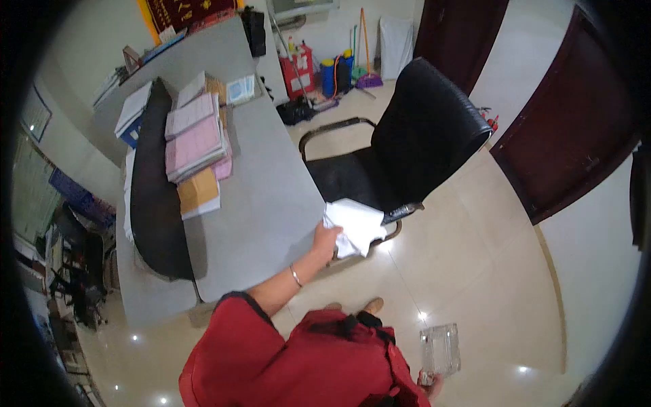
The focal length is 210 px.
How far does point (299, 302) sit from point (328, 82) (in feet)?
6.236

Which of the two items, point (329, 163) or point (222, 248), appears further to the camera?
point (329, 163)

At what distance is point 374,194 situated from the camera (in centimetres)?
102.3

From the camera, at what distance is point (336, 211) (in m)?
0.534

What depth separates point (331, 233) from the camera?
45.9 cm

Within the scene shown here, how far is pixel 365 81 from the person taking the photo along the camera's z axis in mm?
2043

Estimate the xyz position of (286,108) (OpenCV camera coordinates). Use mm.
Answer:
(-394, -831, 1782)

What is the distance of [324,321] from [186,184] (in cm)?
79.3

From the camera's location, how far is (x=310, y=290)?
1305mm

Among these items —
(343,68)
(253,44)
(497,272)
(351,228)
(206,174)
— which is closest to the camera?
(351,228)

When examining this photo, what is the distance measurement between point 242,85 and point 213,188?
0.685 meters

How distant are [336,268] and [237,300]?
107.8 centimetres

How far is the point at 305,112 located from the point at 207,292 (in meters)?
1.723

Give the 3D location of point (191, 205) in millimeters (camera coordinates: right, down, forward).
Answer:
(-591, 29, 753)

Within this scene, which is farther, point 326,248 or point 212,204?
point 212,204

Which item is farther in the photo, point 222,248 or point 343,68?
point 343,68

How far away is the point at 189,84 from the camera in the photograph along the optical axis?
88.8cm

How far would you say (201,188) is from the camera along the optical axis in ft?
2.540

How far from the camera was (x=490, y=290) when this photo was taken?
1317 mm

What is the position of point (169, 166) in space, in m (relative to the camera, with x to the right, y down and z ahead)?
(-0.693, -0.140, 0.701)

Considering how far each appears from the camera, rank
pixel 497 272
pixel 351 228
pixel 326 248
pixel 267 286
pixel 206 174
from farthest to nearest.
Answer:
pixel 497 272 > pixel 206 174 > pixel 351 228 > pixel 326 248 > pixel 267 286

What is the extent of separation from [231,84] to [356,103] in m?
1.343

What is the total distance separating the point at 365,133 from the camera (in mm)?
1966
